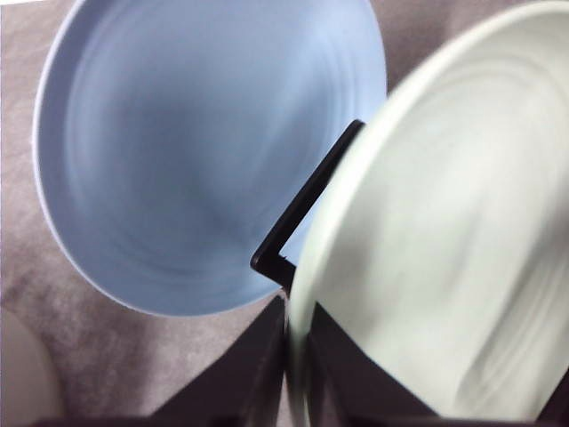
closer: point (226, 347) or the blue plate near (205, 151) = the blue plate near (205, 151)
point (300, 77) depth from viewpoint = 235 millimeters
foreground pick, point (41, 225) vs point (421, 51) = point (421, 51)
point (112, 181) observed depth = 185 millimeters
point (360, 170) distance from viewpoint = 107 millimeters
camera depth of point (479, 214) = 160 millimeters
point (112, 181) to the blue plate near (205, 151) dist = 53 millimeters
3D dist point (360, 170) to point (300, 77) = 145 millimeters
